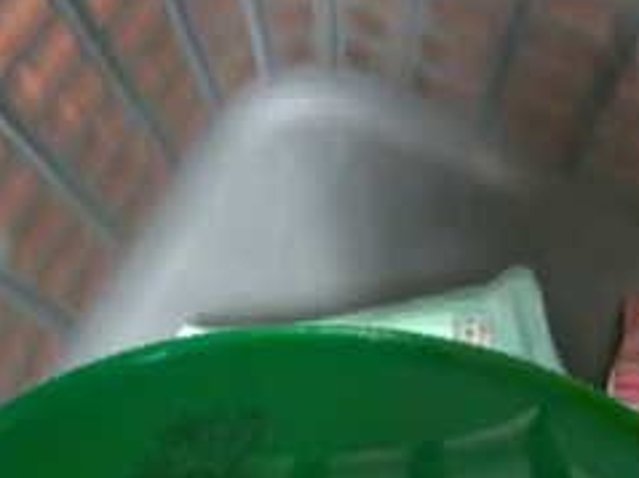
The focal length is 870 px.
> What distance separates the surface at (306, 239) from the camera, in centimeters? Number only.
34.4
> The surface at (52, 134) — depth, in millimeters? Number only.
255
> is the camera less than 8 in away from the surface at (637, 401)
No.
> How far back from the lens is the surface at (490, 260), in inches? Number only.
13.2
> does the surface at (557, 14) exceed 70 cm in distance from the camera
No.
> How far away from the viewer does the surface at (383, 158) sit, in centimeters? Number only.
35.2
